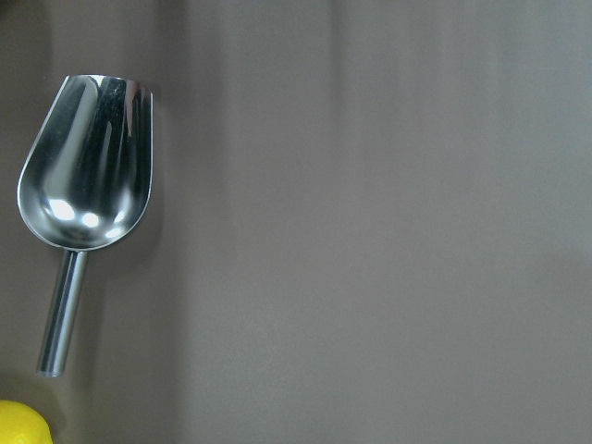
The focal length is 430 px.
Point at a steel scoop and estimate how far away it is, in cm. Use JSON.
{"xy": [83, 191], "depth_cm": 33.3}
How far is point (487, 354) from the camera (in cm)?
39.7
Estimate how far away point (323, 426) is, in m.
0.389
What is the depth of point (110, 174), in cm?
34.3
